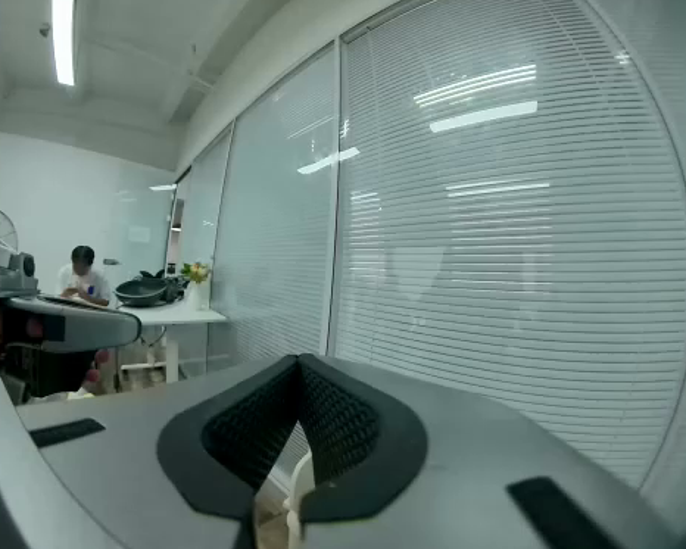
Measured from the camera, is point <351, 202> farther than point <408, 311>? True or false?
True.
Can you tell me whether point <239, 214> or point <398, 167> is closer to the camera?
Point <398, 167>.
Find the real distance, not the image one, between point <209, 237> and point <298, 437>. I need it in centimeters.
122.9 cm.
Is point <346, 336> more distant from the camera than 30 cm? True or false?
True.
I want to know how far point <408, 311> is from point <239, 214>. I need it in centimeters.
97.6 cm.
